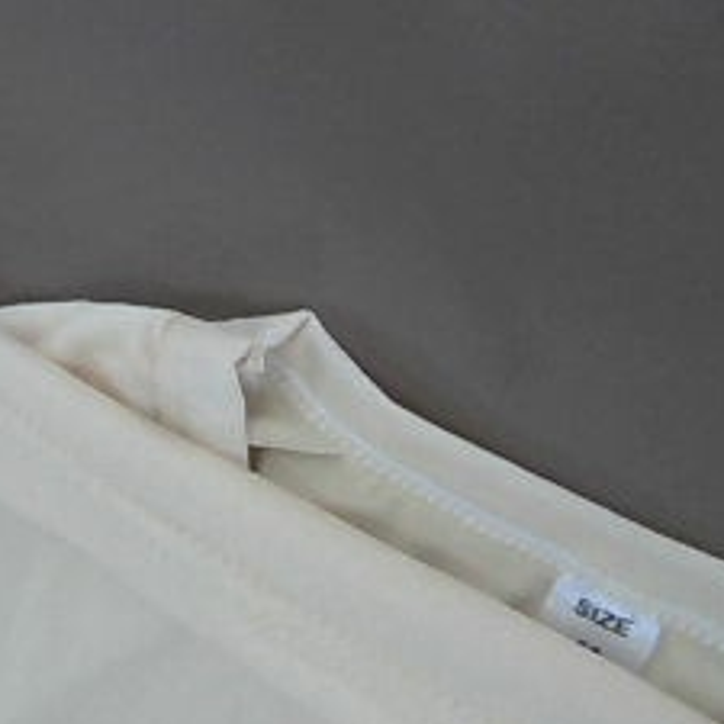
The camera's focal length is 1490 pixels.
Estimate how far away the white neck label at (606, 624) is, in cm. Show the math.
True span ≈ 2.0 cm
Endpoints: (547, 596), (654, 647)
Span in pixels = √((654 - 547)² + (647 - 596)²) = 119 px
Distance = focal length · true span / span in pixels = 1490 · 2.0 / 119 = 25.0 cm
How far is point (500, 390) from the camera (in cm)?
27.4
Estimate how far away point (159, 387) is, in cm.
29.7
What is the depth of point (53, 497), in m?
0.30
